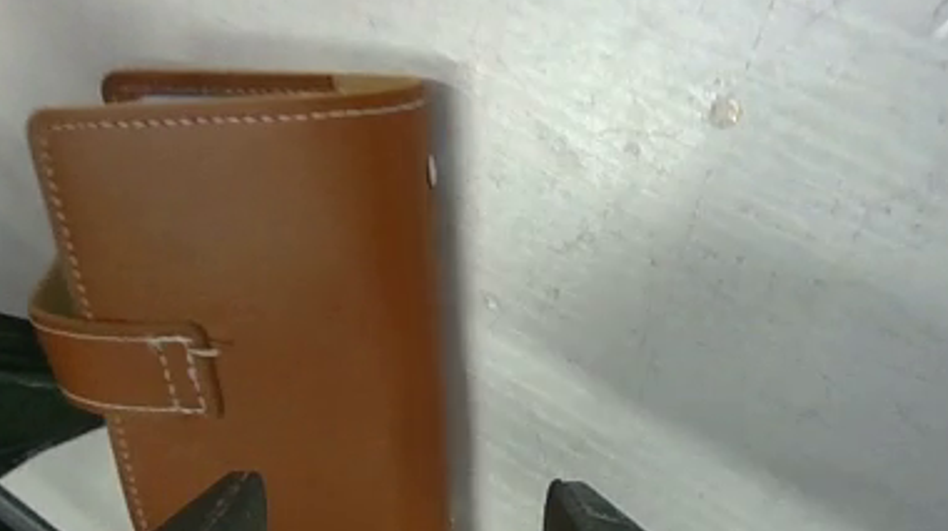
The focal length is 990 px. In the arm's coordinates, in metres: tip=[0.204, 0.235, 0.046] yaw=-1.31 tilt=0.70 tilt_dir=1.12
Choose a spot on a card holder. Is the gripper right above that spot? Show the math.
Card holder: pixel (235, 302)
Spot straight below the gripper: (537, 388)
Offset right in the picture ≈ -0.050 m
Offset up in the picture ≈ 0.015 m
Picture right, in the arm's axes = (cos(yaw), sin(yaw)) = (cos(-1.31), sin(-1.31)) = (0.258, -0.966)
Picture up, in the arm's axes = (-sin(yaw), cos(yaw)) = (0.966, 0.258)
Move = offset right × picture right + offset up × picture up = -0.050 × (0.258, -0.966) + 0.015 × (0.966, 0.258) = (0.002, 0.052) m
Goal = tip + move = (0.204, 0.235) + (0.002, 0.052) = (0.206, 0.287) m
Distance to move = √(0.002² + 0.052²) = 0.052 m
Lined up (within 0.02 m)? 0.052 ≥ 0.02, so no
